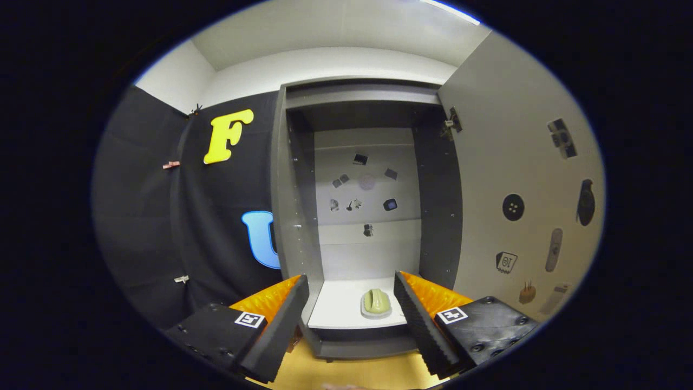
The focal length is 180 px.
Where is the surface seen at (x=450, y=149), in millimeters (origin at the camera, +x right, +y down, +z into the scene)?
(225, -136, 337)

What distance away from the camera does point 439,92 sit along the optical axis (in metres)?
0.307

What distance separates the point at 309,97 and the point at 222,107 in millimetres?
831

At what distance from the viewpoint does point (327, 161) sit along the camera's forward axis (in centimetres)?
57.9

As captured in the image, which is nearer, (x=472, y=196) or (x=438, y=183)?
(x=472, y=196)

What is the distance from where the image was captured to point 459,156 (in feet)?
0.995

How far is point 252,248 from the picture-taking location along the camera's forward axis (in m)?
0.679

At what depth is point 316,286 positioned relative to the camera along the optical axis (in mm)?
456

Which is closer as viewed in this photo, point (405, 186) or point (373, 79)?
point (373, 79)

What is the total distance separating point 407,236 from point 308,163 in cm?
40.9

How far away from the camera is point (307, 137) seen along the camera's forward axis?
1.588 feet

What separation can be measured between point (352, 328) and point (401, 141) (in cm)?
65.6

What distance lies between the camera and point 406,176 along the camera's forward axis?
1.866ft

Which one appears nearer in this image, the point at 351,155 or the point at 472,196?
the point at 472,196

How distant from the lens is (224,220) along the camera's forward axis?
2.180 ft

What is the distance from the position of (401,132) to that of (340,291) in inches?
25.17

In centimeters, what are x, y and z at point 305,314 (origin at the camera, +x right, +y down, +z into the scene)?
(-10.4, 30.1, 32.4)

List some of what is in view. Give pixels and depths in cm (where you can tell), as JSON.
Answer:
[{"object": "cabinet", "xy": [292, 178], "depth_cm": 36.5}, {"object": "white shelf floor", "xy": [338, 309], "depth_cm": 38.6}, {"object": "open door", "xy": [520, 163]}]
